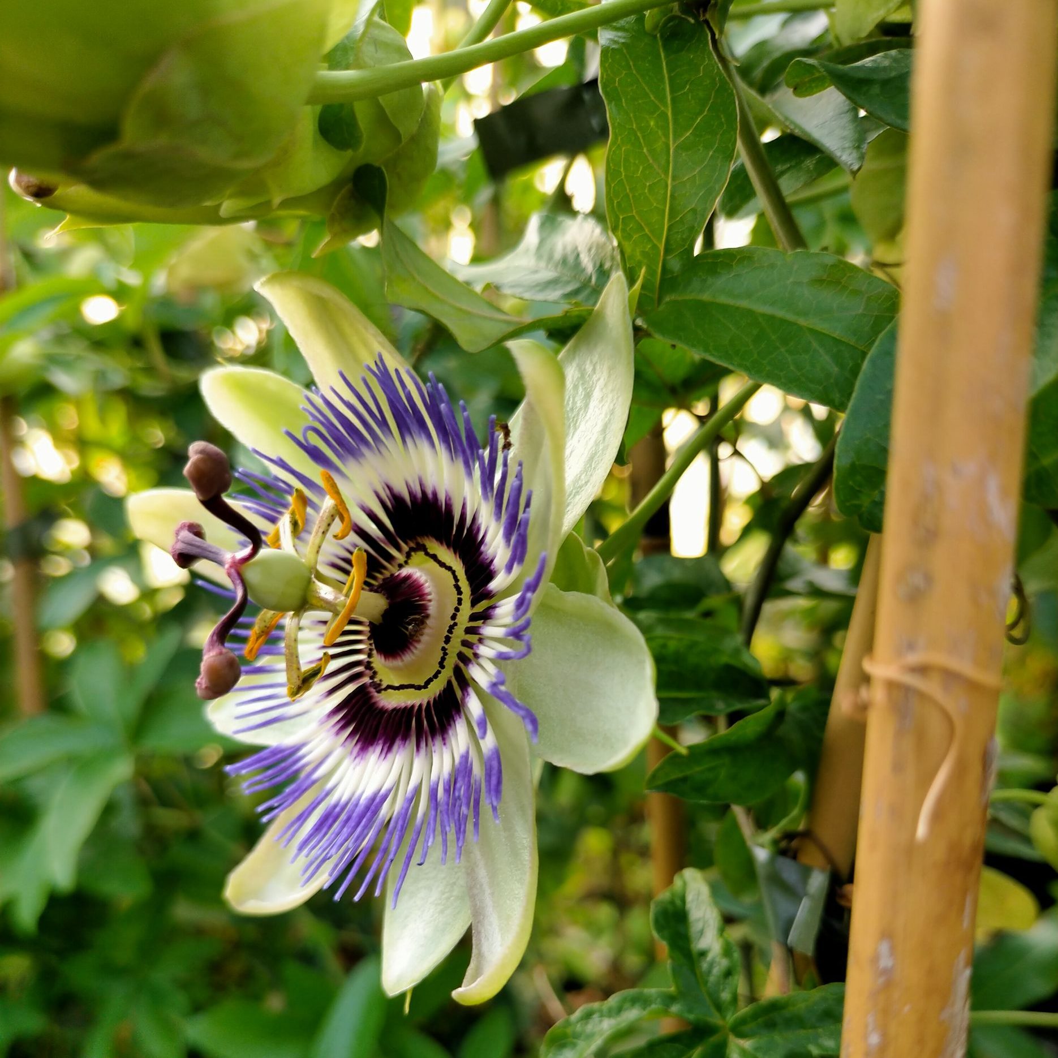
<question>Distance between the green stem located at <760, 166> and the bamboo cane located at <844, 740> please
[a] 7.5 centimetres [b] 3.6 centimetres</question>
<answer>a</answer>
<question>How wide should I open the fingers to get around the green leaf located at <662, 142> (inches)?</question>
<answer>0.6 inches</answer>
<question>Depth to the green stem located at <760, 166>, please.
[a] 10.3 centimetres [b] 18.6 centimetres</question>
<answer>b</answer>
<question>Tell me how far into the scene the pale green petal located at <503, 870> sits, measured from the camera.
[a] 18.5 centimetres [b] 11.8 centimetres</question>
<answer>a</answer>
